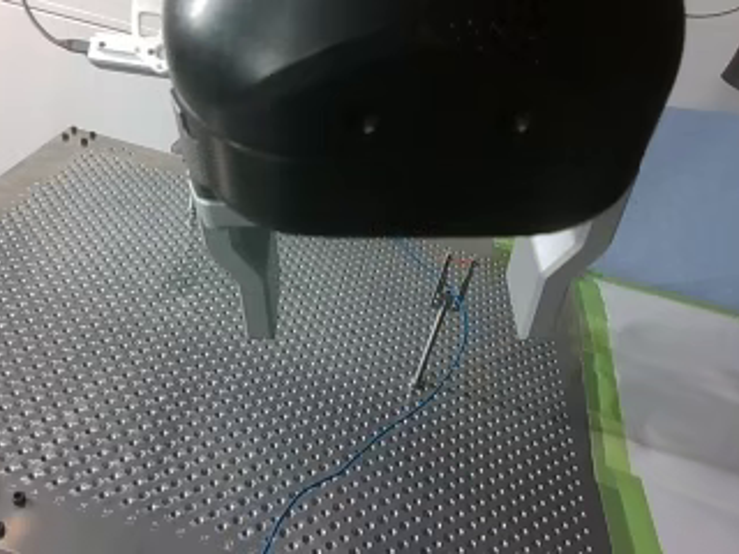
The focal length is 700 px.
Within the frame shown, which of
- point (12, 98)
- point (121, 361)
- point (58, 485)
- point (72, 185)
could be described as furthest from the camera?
point (12, 98)

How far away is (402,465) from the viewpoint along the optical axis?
26.43 inches

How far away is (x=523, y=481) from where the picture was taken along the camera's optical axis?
693 millimetres

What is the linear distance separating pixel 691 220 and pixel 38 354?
1.116 meters

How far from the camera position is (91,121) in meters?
1.604

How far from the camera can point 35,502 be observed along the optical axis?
54.0 centimetres

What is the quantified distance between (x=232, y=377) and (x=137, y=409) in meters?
0.104

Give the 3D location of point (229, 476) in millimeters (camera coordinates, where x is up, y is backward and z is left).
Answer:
(-176, -608, 123)

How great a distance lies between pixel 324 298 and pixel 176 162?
1.262 ft

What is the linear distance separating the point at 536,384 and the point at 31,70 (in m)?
1.335

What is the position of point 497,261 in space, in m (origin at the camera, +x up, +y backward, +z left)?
(0.022, -1.065, -0.193)

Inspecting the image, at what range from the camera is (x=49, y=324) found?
71.4 cm

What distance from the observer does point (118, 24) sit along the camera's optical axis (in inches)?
58.45

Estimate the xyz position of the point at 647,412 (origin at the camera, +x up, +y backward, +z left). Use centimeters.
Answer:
(-16.1, -84.8, -33.1)

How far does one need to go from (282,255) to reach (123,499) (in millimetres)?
438

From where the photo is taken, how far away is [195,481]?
1.953 ft

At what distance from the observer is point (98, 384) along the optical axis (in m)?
0.661

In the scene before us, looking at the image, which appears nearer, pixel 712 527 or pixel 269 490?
pixel 269 490

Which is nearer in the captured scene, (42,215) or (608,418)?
(608,418)

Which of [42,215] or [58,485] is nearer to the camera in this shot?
[58,485]

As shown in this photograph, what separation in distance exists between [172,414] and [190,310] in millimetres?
167

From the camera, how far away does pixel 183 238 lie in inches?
35.87

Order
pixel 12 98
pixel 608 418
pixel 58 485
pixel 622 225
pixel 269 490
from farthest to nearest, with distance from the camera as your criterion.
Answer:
pixel 12 98
pixel 622 225
pixel 608 418
pixel 269 490
pixel 58 485
